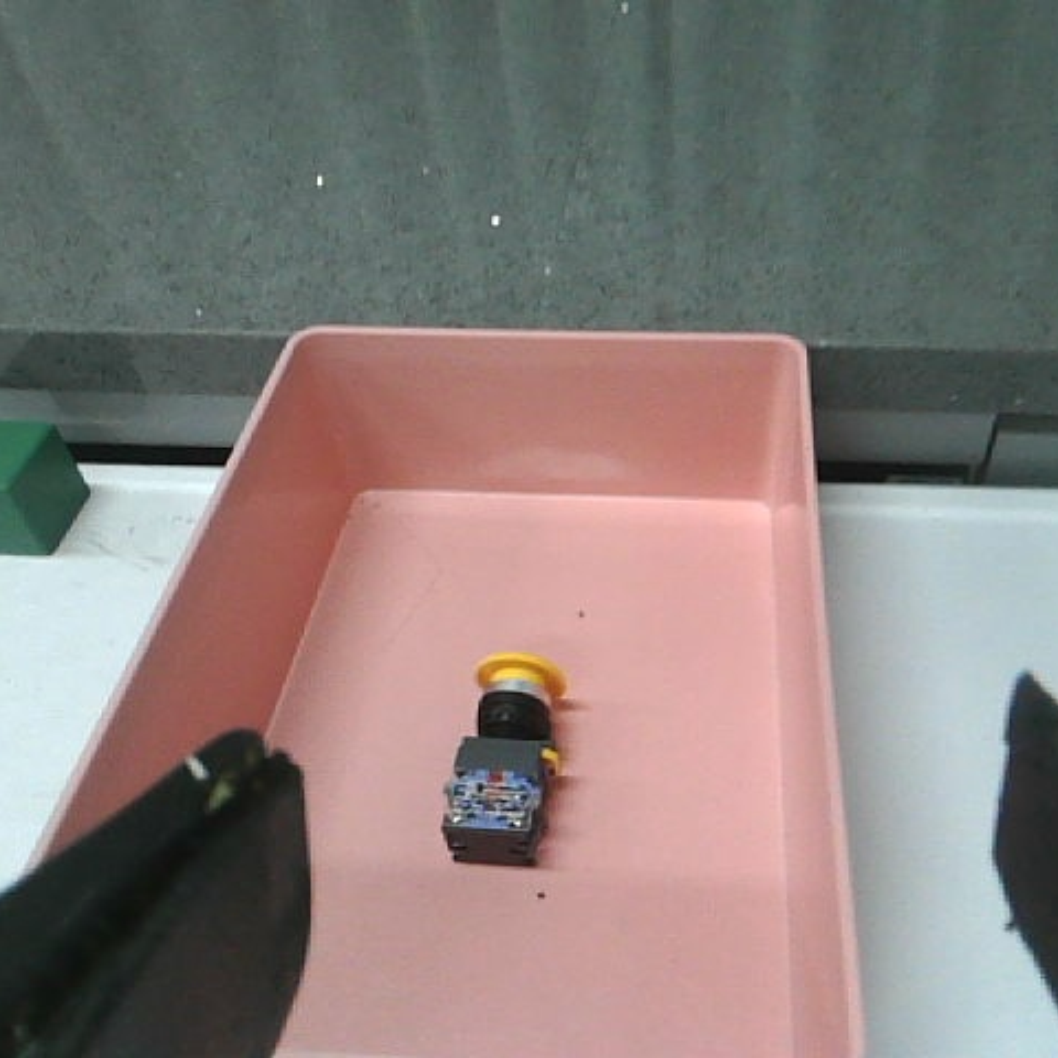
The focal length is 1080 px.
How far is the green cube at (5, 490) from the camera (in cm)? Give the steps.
Real span ≈ 6.5 cm
Endpoints: (5, 422), (5, 552)
Span in pixels = 552 − 422 = 130 px
Distance = focal length × real span / span in pixels = 1080 × 6.5 / 130 = 54.0 cm
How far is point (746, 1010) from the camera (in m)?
0.38
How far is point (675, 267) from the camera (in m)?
0.55
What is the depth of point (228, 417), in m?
0.57
